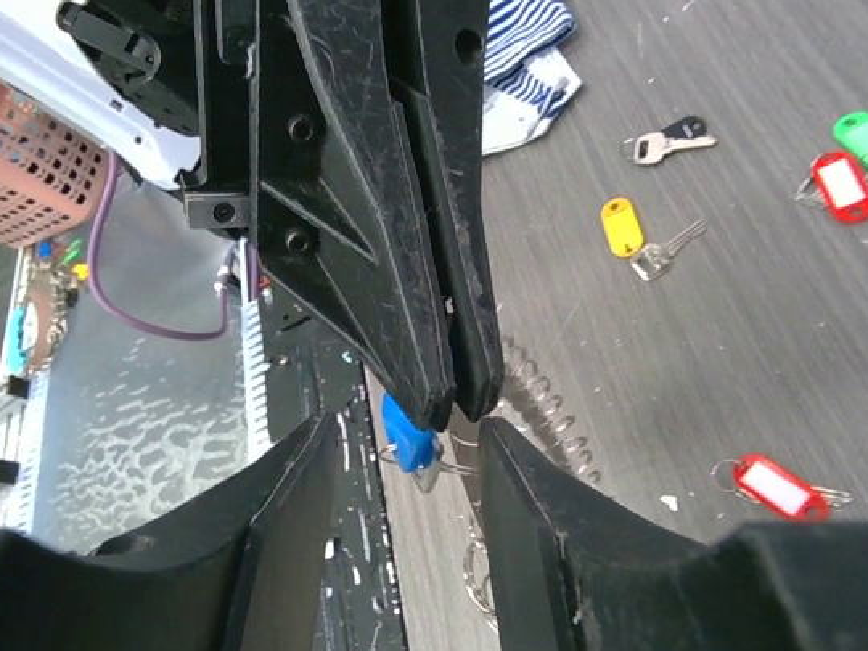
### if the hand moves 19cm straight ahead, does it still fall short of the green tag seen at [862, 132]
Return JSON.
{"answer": true}

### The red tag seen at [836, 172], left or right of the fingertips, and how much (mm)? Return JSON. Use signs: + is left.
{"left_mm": -252}

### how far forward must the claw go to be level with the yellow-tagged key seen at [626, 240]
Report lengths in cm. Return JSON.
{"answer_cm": 25.2}

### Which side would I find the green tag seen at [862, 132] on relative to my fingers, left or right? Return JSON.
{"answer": "right"}

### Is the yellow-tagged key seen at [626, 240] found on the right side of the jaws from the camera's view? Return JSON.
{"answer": true}

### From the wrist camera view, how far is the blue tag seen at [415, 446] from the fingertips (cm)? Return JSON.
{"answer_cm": 0.5}

